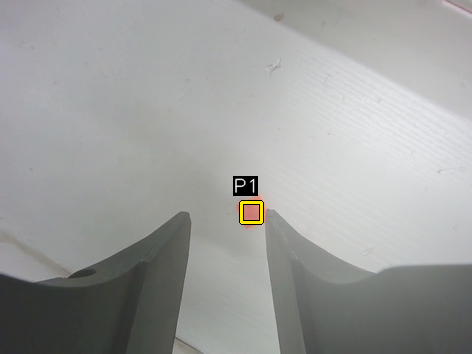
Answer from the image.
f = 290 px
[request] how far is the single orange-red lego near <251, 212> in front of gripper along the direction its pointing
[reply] About 1.7 centimeters.
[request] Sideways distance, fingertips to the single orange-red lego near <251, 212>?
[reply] Right 1.4 centimeters.
